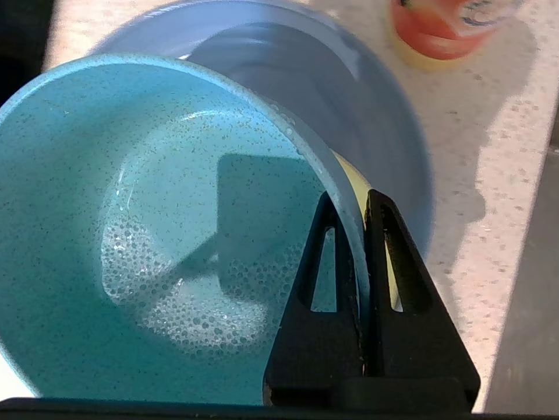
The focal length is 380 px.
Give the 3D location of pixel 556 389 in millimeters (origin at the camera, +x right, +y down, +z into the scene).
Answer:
(336, 218, 426)

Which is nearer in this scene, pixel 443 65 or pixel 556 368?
pixel 443 65

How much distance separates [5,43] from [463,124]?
0.839ft

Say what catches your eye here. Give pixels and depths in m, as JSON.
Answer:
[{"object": "grey-blue plate", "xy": [350, 87], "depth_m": 0.211}, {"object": "dish-soap bottle", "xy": [443, 29], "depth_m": 0.177}, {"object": "teal-blue bowl", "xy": [116, 233], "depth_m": 0.177}]

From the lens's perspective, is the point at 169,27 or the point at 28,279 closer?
the point at 28,279

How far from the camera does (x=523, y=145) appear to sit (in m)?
0.210

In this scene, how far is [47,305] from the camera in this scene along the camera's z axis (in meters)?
0.154

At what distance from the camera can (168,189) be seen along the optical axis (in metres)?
0.171

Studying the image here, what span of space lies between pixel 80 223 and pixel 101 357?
0.184 feet

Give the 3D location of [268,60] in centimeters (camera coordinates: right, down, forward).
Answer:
(-0.5, -8.3, 21.6)

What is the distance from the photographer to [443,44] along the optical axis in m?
0.186

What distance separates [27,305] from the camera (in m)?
0.149

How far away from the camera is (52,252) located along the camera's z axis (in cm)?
16.0

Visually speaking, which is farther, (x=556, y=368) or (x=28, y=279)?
(x=556, y=368)

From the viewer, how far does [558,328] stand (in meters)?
0.422

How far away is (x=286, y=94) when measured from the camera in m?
0.216

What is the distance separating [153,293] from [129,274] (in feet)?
0.045

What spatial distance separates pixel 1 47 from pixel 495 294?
308 mm
